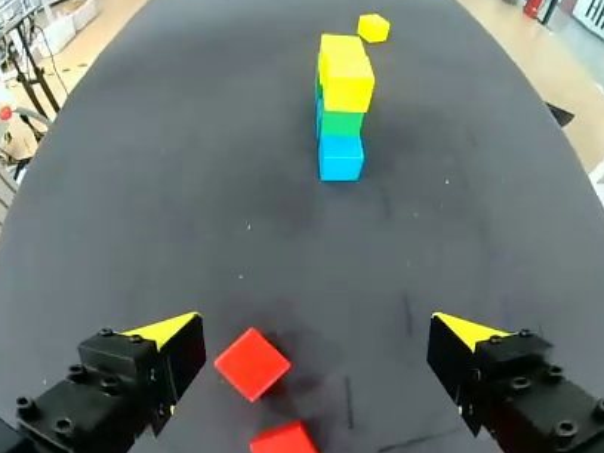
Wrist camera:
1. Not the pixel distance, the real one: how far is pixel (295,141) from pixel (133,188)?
15 cm
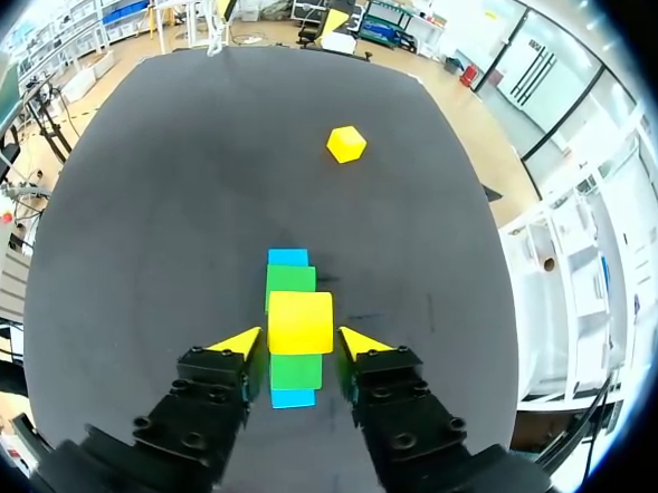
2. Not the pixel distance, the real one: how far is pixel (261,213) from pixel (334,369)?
16 cm
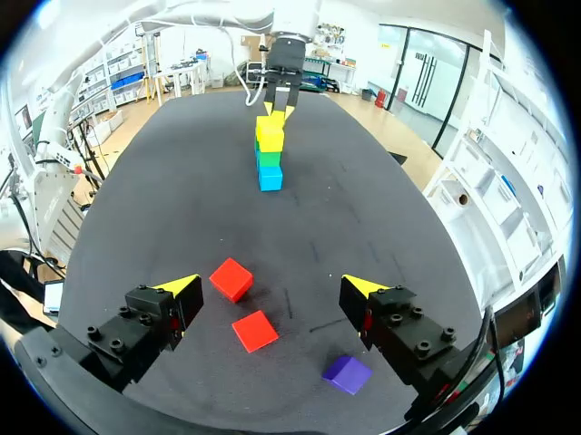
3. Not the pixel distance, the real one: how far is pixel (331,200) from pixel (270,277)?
16 cm
